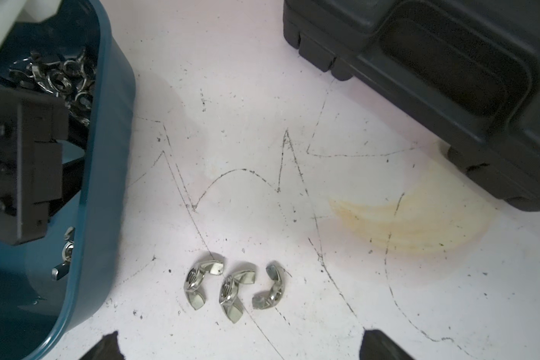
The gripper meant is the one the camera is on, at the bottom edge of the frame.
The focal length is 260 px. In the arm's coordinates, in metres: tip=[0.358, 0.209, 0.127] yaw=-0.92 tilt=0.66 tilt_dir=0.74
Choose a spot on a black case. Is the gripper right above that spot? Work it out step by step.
Black case: pixel (485, 51)
Going straight down, the gripper lands at: (250, 297)
Error right in the image ≈ 0.147 m
Error up in the image ≈ 0.147 m
Image right, in the arm's axes = (cos(yaw), sin(yaw)) = (cos(-0.92), sin(-0.92)) = (0.606, -0.796)
Image up, in the arm's axes = (-sin(yaw), cos(yaw)) = (0.796, 0.606)
Move = error right × image right + error up × image up = 0.147 × (0.606, -0.796) + 0.147 × (0.796, 0.606) = (0.206, -0.028) m
New position = tip + move = (0.358, 0.209) + (0.206, -0.028) = (0.564, 0.181) m
Distance to move = √(0.206² + (-0.028)²) = 0.208 m
Lined up (within 0.02 m)? 0.208 ≥ 0.02, so no
